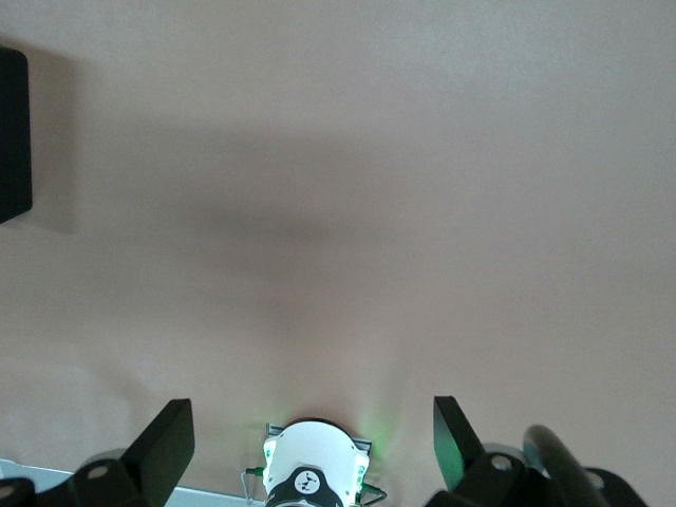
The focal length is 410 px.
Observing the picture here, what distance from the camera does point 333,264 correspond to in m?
0.59

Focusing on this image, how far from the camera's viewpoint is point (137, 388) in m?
0.73

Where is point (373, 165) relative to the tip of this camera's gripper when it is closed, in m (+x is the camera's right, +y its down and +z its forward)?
(0.053, -0.177, 0.370)

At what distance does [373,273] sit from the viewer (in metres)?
0.59

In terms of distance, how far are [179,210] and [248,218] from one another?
0.342 ft

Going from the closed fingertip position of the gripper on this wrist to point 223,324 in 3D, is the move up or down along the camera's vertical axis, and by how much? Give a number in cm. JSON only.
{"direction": "down", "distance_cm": 5.2}

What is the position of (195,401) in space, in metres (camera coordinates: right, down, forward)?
(-0.259, 0.263, 0.727)

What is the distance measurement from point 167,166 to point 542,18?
50.0 centimetres

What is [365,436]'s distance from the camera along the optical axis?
2.334ft

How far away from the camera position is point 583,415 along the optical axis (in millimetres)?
642

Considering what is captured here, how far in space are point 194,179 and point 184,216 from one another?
59 mm

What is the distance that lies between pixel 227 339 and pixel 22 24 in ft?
1.66

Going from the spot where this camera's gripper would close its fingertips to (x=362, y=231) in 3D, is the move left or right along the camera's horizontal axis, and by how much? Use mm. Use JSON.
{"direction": "right", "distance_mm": 42}

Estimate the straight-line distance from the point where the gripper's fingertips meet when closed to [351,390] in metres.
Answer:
0.54

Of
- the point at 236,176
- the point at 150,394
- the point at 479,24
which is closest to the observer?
the point at 479,24

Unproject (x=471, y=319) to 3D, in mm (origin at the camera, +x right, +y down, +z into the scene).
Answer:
(193, 95, 601)

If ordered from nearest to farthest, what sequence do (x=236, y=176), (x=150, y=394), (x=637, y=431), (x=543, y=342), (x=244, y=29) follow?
(x=244, y=29) → (x=236, y=176) → (x=543, y=342) → (x=637, y=431) → (x=150, y=394)

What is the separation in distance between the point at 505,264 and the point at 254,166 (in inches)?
14.55

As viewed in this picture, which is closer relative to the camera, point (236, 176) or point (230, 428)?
point (236, 176)

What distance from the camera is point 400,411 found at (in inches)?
26.80

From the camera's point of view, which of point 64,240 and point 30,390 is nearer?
point 64,240

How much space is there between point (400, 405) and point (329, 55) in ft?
1.76

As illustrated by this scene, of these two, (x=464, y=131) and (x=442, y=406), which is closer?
(x=442, y=406)

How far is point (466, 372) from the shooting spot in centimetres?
63.6

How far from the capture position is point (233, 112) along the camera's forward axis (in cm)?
52.9

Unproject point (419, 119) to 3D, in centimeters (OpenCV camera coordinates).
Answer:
(9.8, -16.8, 50.6)

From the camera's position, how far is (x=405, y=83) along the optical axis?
0.49m
